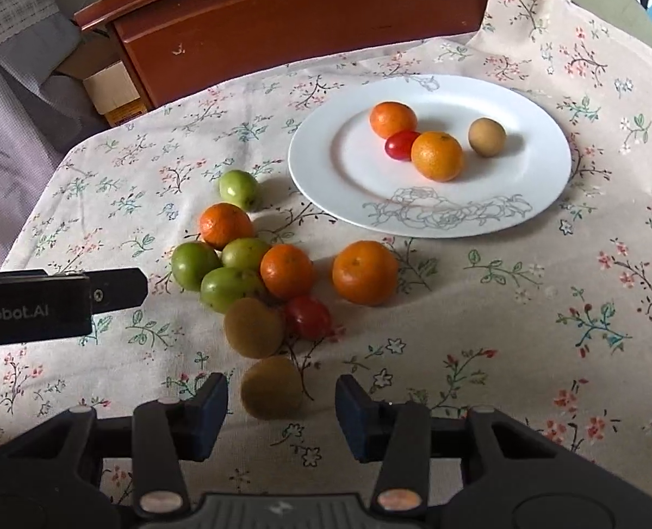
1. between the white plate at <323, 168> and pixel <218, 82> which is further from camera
Probably pixel <218, 82>.
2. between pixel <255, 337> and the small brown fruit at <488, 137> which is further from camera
Probably the small brown fruit at <488, 137>.
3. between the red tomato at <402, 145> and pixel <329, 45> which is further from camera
Probably pixel <329, 45>.
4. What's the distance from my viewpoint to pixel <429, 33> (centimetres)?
38.9 centimetres, roughly.
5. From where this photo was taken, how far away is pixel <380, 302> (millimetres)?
Depth: 200 millimetres.
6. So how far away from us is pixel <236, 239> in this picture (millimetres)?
Estimated at 239 millimetres.
